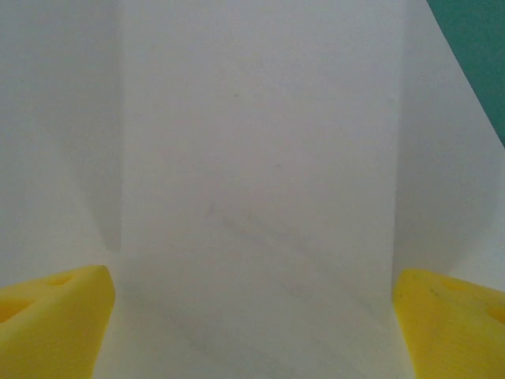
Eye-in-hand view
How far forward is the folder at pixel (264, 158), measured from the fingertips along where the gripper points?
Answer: 2.2 centimetres
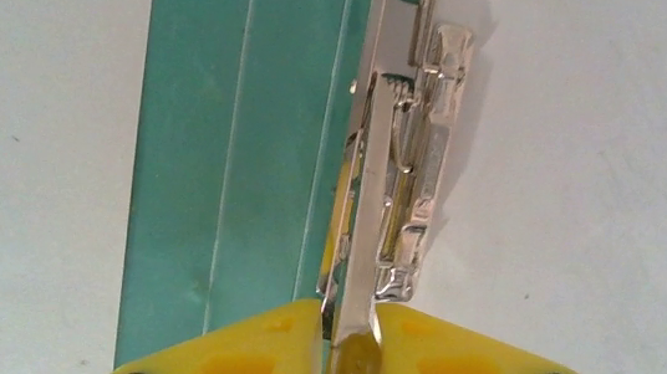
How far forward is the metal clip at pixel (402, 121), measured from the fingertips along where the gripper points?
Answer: 2.9 centimetres
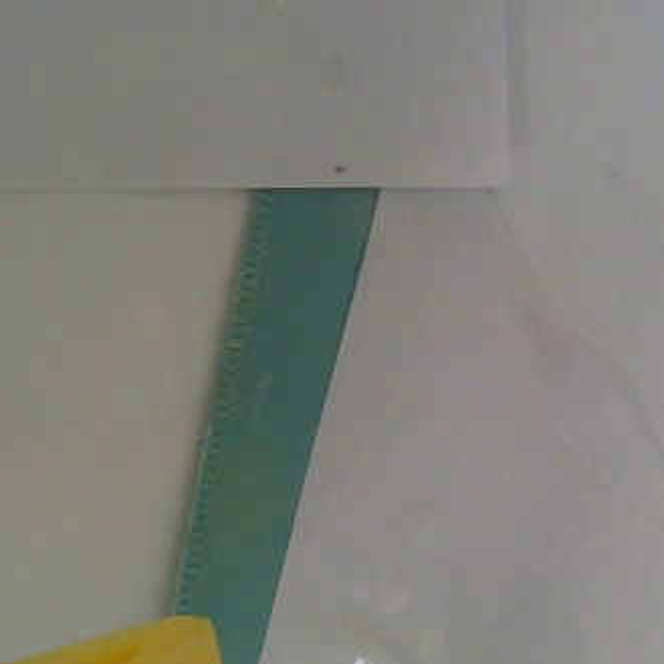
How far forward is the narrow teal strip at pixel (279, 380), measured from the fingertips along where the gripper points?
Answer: 5.3 centimetres
